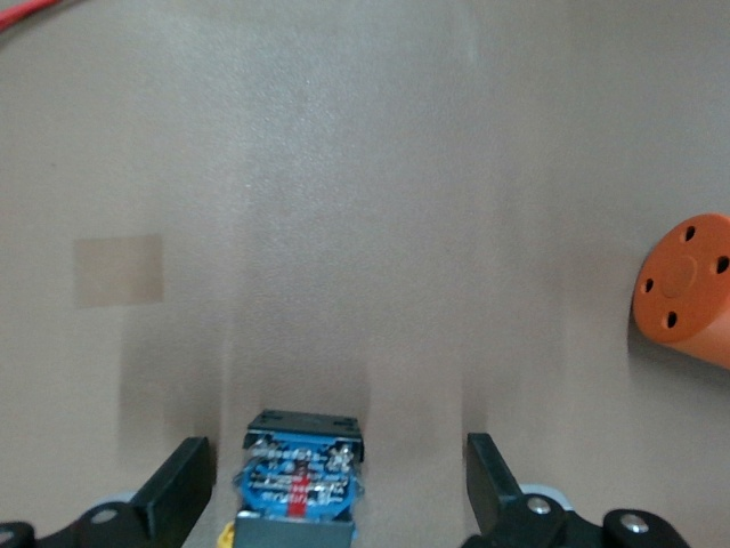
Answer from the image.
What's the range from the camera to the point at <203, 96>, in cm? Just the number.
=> 16
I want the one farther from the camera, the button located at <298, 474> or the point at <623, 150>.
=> point at <623, 150>
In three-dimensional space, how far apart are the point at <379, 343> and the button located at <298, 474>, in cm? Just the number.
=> 5
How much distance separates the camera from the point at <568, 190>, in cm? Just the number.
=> 16
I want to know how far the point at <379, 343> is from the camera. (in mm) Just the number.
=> 154
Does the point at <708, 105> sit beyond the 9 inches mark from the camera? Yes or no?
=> No
